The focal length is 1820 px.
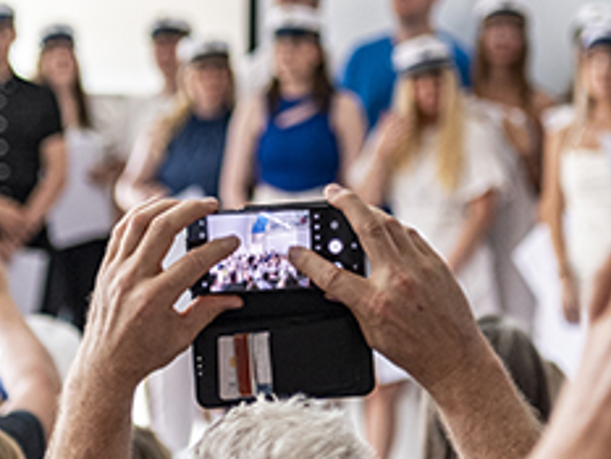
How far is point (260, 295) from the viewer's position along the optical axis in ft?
4.67

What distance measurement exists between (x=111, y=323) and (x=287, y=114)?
5.12 meters

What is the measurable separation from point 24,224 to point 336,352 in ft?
17.3

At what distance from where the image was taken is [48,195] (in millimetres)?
6630

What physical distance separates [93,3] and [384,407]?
3248mm

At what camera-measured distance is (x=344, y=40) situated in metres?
7.54

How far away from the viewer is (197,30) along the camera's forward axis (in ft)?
26.6

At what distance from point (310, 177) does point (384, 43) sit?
0.84m

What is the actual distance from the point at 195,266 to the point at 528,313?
528 centimetres

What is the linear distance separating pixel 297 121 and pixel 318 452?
16.9 feet

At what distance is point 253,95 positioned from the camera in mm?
6628

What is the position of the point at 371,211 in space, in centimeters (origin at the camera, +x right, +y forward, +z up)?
(5, 136, 1)

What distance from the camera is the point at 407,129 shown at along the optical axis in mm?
6094

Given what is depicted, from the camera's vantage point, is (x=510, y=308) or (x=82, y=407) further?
(x=510, y=308)

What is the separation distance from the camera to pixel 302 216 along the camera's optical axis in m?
1.43

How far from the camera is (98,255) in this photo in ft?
22.9

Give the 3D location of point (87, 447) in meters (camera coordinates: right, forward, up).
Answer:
(-0.16, 1.33, -0.16)

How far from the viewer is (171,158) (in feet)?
22.0

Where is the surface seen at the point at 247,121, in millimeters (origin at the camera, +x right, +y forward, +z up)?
(-203, 6460, 380)
